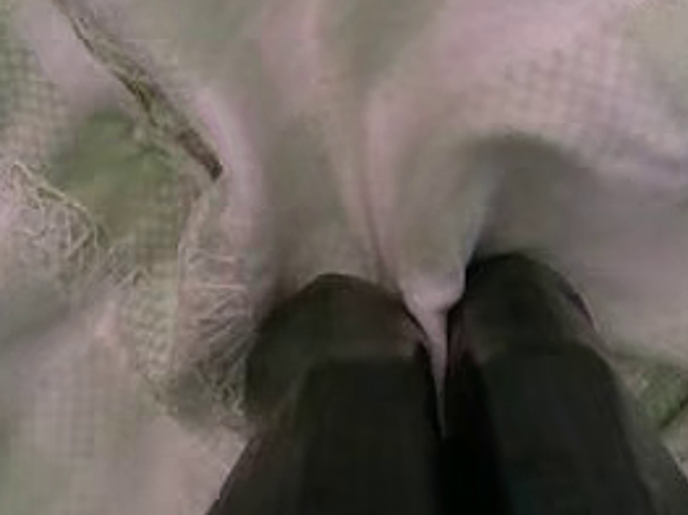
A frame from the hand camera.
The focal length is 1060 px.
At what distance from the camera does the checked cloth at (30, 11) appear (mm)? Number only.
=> 89
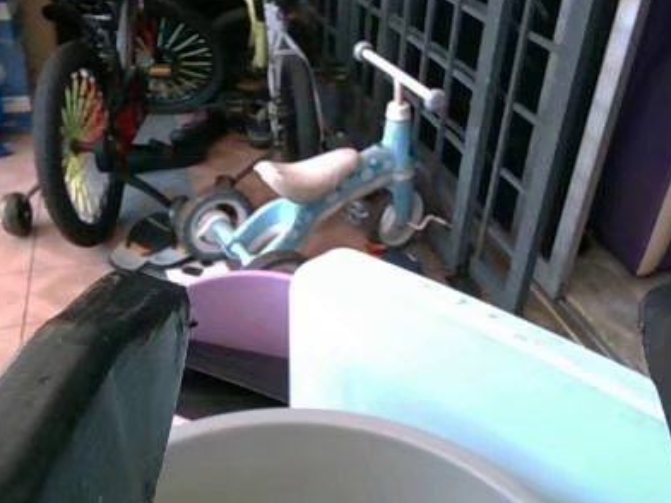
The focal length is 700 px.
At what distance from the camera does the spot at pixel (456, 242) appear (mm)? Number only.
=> 1382
